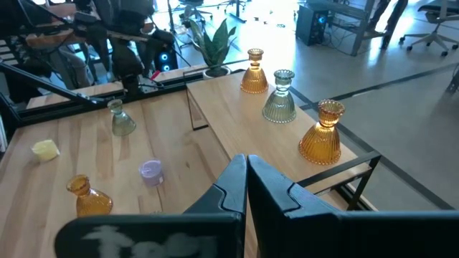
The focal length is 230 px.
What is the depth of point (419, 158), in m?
1.70
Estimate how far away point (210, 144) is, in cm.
62.5
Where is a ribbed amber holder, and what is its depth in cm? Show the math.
Pixel: (319, 142)
Edges: (318, 163), (324, 100)
Size in pixels = √((324 − 318)² + (163 − 100)²) = 63 px
Actual size ≈ 10.0 cm
Distance from the camera = focal length × actual size ÷ size in pixels = 230 × 10.0 ÷ 63 = 36.5 cm
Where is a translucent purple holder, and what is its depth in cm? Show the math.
Pixel: (150, 170)
Edges: (148, 160), (153, 186)
Size in pixels = √((153 − 148)² + (186 − 160)²) = 26 px
Actual size ≈ 5.8 cm
Distance from the camera = focal length × actual size ÷ size in pixels = 230 × 5.8 ÷ 26 = 51.3 cm
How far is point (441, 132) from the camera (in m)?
1.90
